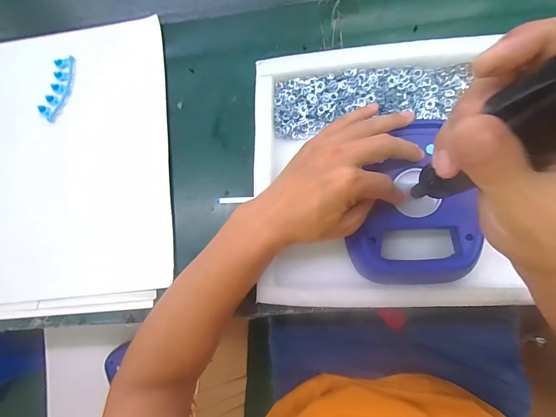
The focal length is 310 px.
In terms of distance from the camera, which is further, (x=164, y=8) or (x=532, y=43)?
(x=164, y=8)

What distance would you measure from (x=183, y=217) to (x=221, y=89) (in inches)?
7.17

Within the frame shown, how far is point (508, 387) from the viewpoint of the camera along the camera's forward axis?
0.46 m

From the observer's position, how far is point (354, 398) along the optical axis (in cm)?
41.6

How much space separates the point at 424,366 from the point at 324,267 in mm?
363

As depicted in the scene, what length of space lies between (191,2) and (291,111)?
241 mm

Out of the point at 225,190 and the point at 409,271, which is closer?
the point at 409,271

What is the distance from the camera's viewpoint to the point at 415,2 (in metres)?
0.41

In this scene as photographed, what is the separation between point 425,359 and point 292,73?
531mm

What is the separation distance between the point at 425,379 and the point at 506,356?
0.560 ft

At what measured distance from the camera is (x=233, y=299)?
327 millimetres

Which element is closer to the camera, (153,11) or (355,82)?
(355,82)

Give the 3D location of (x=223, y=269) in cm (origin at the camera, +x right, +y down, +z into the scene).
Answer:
(-5.5, 6.2, 31.3)

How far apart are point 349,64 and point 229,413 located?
90.0cm

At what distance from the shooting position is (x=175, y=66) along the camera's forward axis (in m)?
0.45

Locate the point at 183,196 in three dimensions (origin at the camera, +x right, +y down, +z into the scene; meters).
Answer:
(-0.120, -0.015, 0.408)

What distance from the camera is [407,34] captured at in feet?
1.32

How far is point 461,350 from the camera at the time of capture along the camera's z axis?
1.696 feet

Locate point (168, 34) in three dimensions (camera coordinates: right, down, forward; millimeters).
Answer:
(-151, -242, 455)

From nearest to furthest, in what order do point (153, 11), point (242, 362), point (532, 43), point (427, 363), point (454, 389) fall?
1. point (532, 43)
2. point (454, 389)
3. point (153, 11)
4. point (427, 363)
5. point (242, 362)

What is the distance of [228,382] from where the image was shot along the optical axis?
0.85 metres

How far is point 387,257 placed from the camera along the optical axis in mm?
321

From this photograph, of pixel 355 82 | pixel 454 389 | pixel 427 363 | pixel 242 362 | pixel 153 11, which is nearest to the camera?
pixel 355 82
